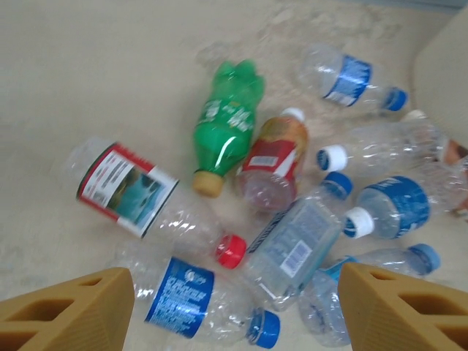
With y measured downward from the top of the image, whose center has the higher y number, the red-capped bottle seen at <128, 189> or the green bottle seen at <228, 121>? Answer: the red-capped bottle
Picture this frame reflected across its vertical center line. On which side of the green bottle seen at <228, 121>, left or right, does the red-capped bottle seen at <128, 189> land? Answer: right
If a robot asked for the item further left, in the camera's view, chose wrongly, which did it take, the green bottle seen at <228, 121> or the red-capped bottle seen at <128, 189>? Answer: the green bottle
